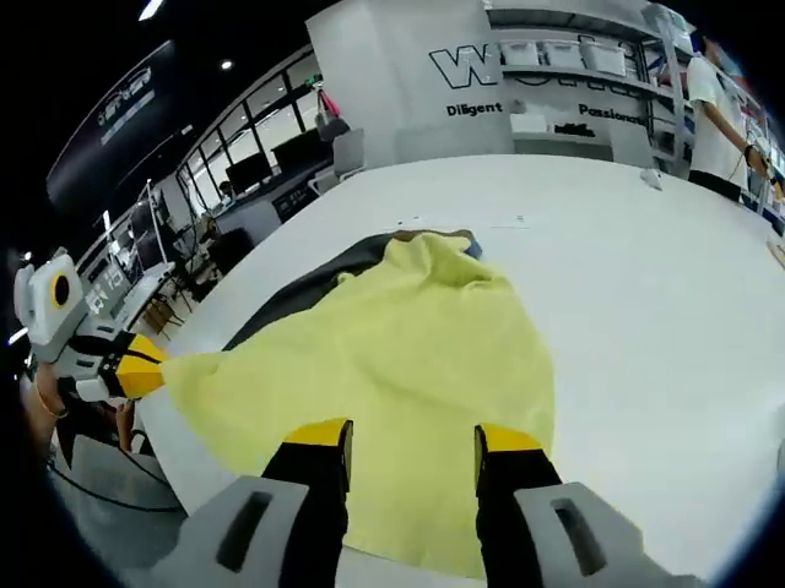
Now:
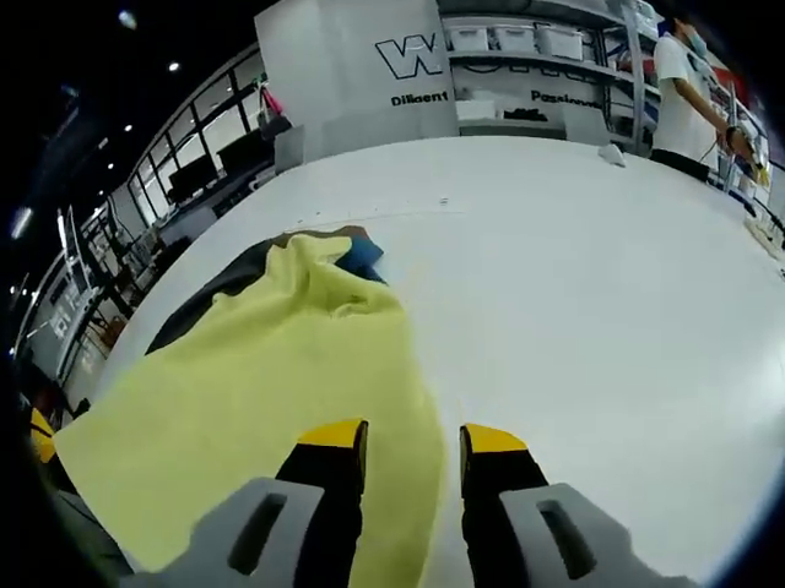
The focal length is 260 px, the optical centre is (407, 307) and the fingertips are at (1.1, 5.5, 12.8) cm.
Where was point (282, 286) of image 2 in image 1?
[413, 269]
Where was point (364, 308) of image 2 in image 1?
[489, 285]
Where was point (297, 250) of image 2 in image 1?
[429, 244]
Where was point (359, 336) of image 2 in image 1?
[488, 305]
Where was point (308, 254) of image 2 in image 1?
[443, 247]
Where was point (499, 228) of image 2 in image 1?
[563, 242]
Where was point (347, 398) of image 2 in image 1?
[478, 358]
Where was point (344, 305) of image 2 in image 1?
[471, 282]
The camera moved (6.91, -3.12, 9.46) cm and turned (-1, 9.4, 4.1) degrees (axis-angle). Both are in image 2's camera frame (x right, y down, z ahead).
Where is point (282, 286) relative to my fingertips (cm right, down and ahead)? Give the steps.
Same point in image 1: (413, 269)
Lens distortion: too large to triangulate
Depth by eye: about 24.1 cm
Right of the camera: about -12.7 cm
Down from the camera: about -2.2 cm
Offset = (right, down, depth) - fingertips = (-12.7, -2.2, 24.1) - (1.1, 5.5, 12.8) = (-13.8, -7.7, 11.3) cm
Would closing now pinch that exact spot? no
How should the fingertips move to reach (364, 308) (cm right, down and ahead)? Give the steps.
Same point in image 1: (489, 285)
Lens distortion: small
Without the rotation = (489, 285) rotated by (1, -9.4, -4.1) degrees = (442, 277)
Disparity in x = 442 - 364 = 78 px
Pixels from centre = 442 - 407 = 35 px
Depth = (focal length * move right - pixels from centre * move ahead) / disparity = (260 * 6.91 - 35 * 9.46) / 78 = (1796.6 - 331.1) / 78 = 1465.5 / 78 = 18.8 cm
Right of the camera = (x - centre x) * depth / focal length = (364 - 407) * 18.8 / 260 = -3.1 cm
Down from the camera = (y - centre y) * depth / focal length = (308 - 307) * 18.8 / 260 = 0.1 cm
Offset = (right, down, depth) - fingertips = (-3.1, 0.1, 18.8) - (1.1, 5.5, 12.8) = (-4.2, -5.4, 6.0) cm
Would closing now pinch that exact spot? no
